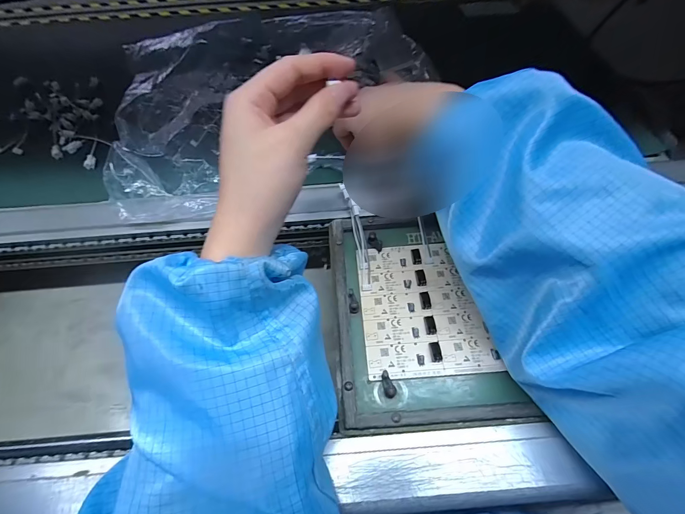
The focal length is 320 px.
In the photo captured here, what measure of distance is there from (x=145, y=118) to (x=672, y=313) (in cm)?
51.5

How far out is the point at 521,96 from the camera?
0.676ft

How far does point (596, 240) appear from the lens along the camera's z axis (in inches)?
7.39

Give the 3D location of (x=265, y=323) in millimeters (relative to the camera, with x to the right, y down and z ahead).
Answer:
(-48, 41, 201)

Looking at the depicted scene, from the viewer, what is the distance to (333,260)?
1.076 feet

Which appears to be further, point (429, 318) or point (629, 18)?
point (629, 18)

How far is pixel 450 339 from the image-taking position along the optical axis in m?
0.290

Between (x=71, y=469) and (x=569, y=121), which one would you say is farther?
(x=71, y=469)

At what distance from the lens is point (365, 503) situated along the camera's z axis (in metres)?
0.227

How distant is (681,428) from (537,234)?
12.0 cm

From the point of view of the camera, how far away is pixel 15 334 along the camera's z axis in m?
0.423

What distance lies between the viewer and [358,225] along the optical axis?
34.0cm

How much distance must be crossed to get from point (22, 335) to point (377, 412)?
476 mm

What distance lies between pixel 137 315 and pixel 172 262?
0.110 ft

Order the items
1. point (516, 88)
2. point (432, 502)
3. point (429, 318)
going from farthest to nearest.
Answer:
point (429, 318) > point (432, 502) > point (516, 88)

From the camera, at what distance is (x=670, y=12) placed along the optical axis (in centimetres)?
58.9

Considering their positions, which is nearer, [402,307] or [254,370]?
[254,370]

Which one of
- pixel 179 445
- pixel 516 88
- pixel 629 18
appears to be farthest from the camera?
pixel 629 18

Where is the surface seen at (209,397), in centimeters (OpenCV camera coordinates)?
(-6.8, 7.1, 16.5)

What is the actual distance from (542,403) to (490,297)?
88 millimetres

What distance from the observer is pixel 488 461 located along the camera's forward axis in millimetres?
236

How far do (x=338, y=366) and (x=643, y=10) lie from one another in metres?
0.914

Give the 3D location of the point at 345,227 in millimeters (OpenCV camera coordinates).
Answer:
(4, -31, 344)
